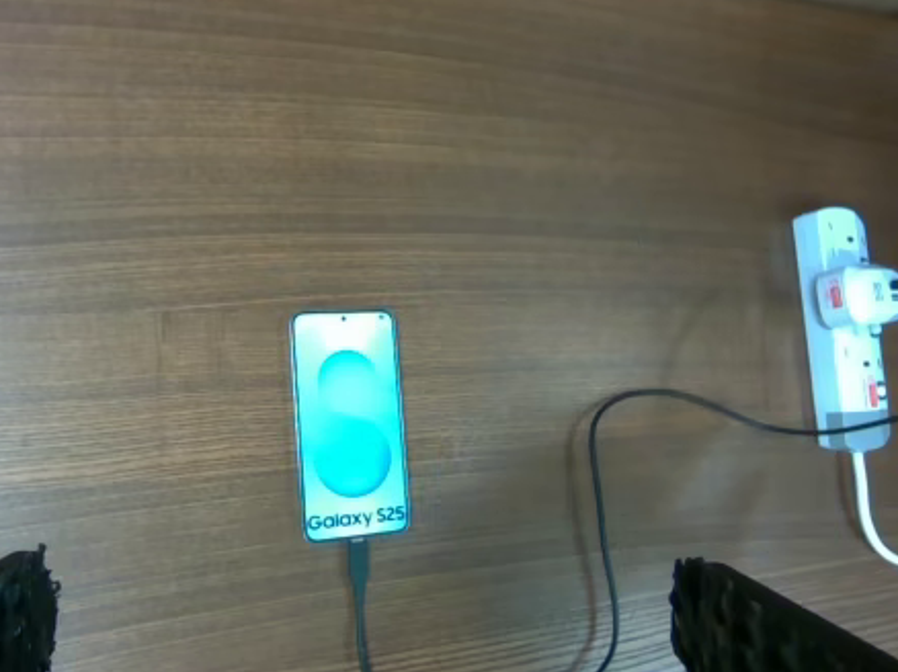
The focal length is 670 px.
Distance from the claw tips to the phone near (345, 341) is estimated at 13.6 inches.
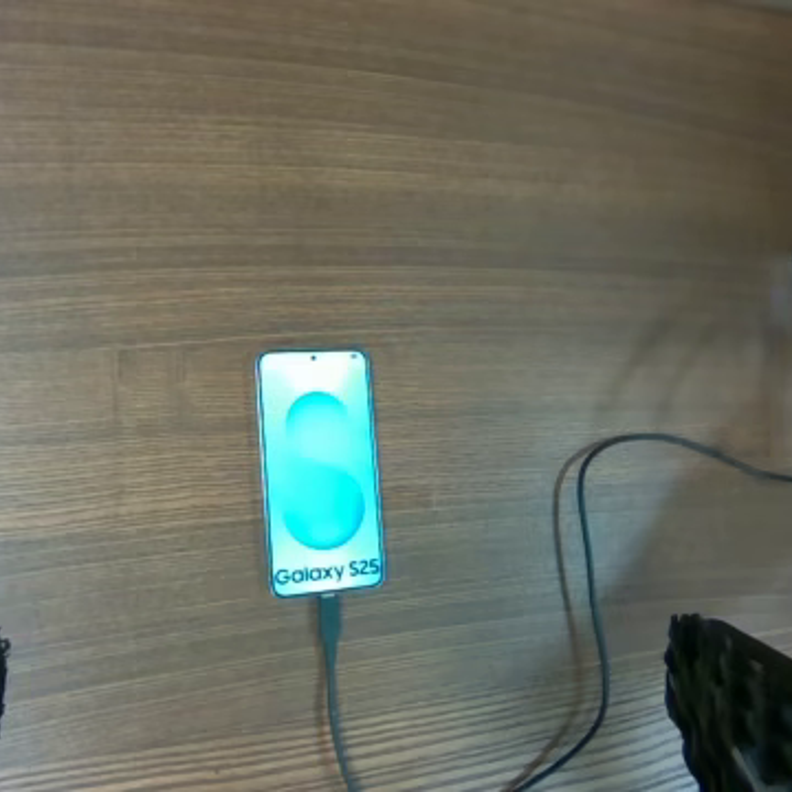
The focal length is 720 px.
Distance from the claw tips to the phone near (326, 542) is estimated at 13.2 inches.
